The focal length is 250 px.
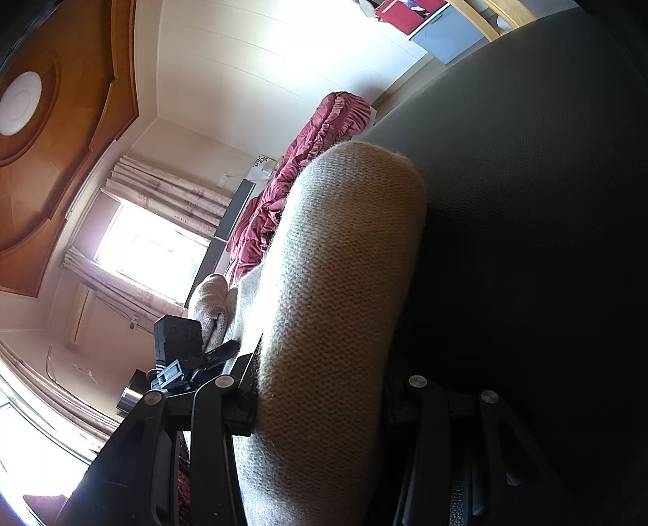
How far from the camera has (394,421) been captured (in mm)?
68

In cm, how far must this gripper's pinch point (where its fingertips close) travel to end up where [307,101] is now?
291.5

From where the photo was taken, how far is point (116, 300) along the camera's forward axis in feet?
7.545

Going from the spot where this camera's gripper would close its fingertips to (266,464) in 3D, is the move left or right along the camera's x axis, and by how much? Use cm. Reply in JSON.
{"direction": "left", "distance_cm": 2.0}

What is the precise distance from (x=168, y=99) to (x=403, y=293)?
13.531ft

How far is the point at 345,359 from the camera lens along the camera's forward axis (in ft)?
0.261

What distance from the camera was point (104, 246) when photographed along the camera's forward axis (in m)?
2.365

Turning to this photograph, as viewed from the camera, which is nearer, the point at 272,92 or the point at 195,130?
the point at 272,92

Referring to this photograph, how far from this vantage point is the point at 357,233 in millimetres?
94

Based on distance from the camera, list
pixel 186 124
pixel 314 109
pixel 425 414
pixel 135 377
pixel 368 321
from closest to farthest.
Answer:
pixel 425 414, pixel 368 321, pixel 135 377, pixel 314 109, pixel 186 124

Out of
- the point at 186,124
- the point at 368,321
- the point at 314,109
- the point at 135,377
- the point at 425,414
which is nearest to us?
the point at 425,414

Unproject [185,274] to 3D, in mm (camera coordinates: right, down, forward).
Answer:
(-1656, 36, 2794)

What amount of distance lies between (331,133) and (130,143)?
3.255 m

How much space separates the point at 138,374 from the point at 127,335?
59.4cm

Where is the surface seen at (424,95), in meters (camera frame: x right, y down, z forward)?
(0.102, -0.170, 0.181)

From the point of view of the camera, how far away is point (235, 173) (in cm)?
327.1

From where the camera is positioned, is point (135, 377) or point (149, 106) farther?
point (149, 106)

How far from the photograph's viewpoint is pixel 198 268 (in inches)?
110.35

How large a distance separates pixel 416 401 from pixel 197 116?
3988 millimetres

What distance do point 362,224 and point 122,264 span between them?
3.453 m

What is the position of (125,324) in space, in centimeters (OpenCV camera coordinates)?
(-233.0, 64.1, 230.8)

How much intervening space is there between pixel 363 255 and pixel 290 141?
3388mm

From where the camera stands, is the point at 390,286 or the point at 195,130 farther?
the point at 195,130

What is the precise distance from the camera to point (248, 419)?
72 mm

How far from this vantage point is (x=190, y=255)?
284.7 centimetres

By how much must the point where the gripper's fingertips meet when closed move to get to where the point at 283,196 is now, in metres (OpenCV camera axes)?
(-0.175, -0.407, 1.061)

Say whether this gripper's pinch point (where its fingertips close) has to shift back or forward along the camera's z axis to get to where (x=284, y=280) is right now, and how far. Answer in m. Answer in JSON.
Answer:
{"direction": "back", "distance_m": 0.034}
